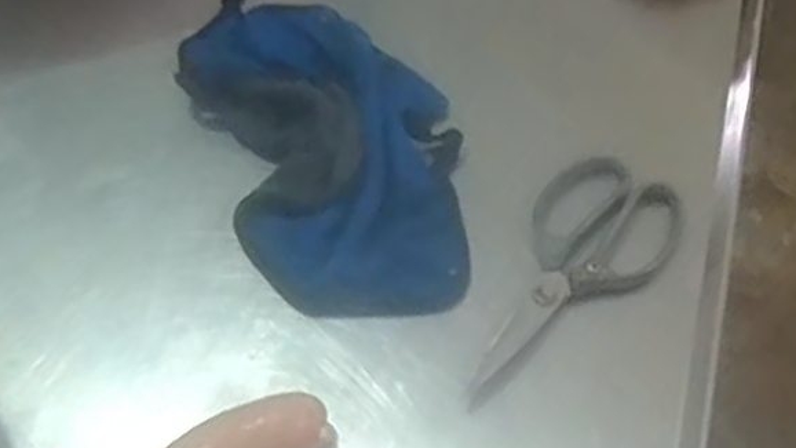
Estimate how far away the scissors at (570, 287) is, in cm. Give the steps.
Opposite edges: (471, 380), (682, 228)
Real size across the line of sight ≈ 16.5 cm
Size in the image = √((682 - 471)² + (380 - 228)²) = 260 px
Focal length ≈ 960 px
Distance from the camera = focal length · real size / size in the image = 960 · 16.5 / 260 = 60.9 cm
